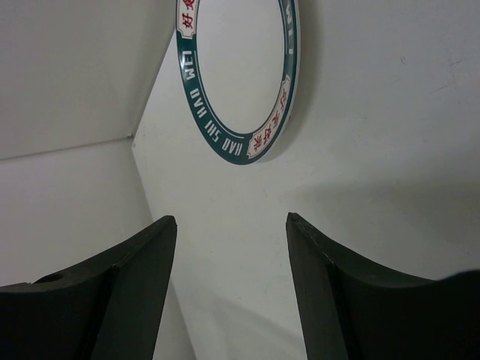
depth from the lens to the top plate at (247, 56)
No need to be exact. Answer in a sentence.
The depth is 0.22 metres.
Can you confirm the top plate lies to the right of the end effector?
Yes.
